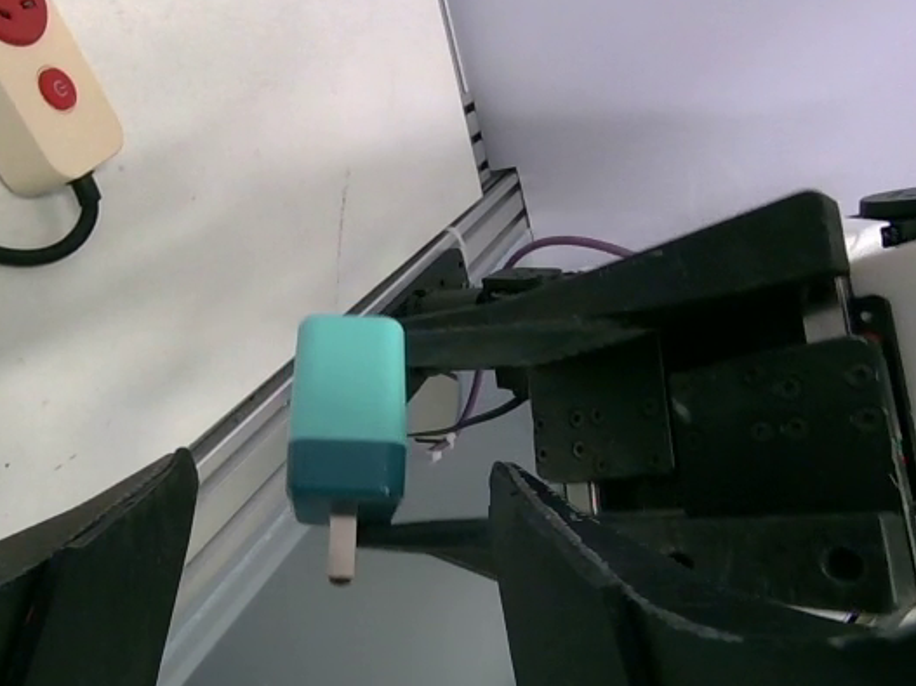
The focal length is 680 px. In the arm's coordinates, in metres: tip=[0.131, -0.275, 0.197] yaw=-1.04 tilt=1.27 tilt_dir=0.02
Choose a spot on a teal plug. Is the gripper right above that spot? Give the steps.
Teal plug: at (348, 447)
Where the gripper would land: (322, 472)
Gap right in the image: about 0.004 m
Gap up in the image: about 0.006 m
Image right, in the arm's axes = (cos(yaw), sin(yaw)) = (cos(-1.04), sin(-1.04)) = (0.506, -0.862)
Image up, in the arm's axes = (-sin(yaw), cos(yaw)) = (0.862, 0.506)
Move = gap right * image right + gap up * image up = 0.004 * (0.506, -0.862) + 0.006 * (0.862, 0.506) = (0.007, 0.000) m
Target = tip + move = (0.131, -0.275) + (0.007, 0.000) = (0.138, -0.275) m
Distance to move = sqrt(0.007^2 + 0.000^2) = 0.007 m
Lined up (within 0.02 m)? 0.007 < 0.02, so yes
